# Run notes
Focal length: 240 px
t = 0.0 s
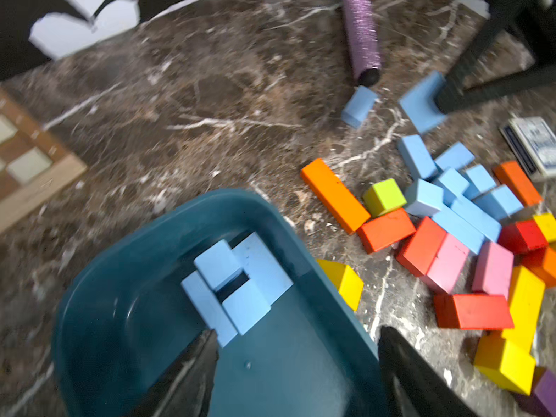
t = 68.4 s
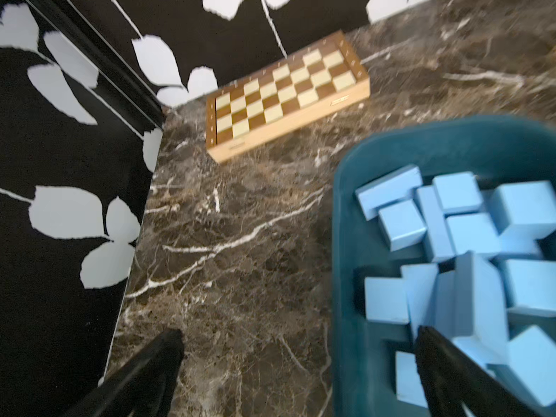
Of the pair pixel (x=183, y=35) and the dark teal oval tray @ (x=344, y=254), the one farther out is pixel (x=183, y=35).
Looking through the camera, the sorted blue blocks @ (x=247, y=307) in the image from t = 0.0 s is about twenty centimetres away.
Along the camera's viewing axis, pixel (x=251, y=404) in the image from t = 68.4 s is twenty-two centimetres out.
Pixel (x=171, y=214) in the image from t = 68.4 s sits thirty-six centimetres from the camera.
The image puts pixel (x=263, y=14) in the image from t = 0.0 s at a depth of forty centimetres.
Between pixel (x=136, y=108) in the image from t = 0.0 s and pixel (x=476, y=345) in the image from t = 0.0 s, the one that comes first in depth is pixel (x=476, y=345) in the image from t = 0.0 s.
